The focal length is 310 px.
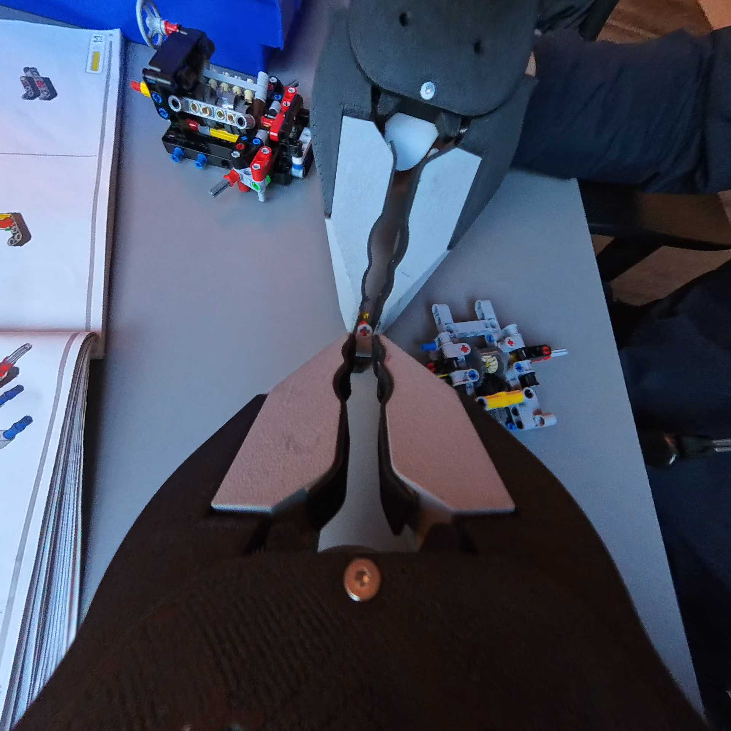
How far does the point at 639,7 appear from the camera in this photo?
7.213 feet

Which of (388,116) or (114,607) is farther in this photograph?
(388,116)

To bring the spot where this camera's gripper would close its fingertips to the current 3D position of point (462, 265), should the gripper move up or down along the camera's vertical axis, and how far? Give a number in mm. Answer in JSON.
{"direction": "up", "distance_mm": 60}

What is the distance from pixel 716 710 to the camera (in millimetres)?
257

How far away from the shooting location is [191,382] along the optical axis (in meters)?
0.169

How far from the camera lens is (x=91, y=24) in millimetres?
237

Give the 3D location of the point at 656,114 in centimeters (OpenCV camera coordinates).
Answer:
(23.5, -20.3, 24.8)

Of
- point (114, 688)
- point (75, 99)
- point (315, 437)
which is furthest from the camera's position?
point (75, 99)

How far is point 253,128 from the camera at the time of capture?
0.206m

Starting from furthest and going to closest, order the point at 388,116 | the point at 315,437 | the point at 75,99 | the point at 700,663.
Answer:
the point at 700,663 → the point at 75,99 → the point at 388,116 → the point at 315,437

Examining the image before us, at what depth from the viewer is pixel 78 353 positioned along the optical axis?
148 millimetres

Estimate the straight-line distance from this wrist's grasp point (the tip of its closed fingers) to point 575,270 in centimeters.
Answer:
20.8

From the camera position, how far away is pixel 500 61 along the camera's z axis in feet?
0.396

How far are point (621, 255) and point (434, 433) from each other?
49.3 cm

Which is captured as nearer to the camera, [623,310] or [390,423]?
[390,423]

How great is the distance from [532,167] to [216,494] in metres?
0.345

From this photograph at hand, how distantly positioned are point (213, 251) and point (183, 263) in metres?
0.019

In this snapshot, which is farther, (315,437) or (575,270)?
(575,270)

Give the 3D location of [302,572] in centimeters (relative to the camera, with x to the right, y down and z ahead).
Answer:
(-1.0, 3.4, 5.1)

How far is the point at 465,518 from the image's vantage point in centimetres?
6.3

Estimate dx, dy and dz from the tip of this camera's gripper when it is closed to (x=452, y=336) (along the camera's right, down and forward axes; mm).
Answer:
(54, -3, 36)

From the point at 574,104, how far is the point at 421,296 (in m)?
0.197

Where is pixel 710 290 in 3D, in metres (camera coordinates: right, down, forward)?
(0.279, -0.060, 0.248)

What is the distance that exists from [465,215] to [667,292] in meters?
1.628

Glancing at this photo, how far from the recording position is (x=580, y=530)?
60 millimetres

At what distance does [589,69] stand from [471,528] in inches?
13.28

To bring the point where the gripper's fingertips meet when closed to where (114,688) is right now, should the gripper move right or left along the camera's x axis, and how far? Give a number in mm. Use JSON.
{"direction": "left", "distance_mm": 32}
